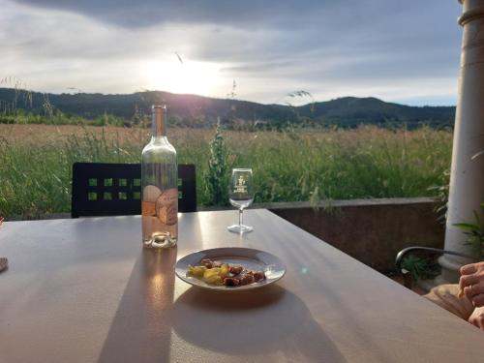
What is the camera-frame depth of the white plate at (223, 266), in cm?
89.8
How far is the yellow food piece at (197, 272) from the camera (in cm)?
80.0
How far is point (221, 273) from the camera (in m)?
0.784
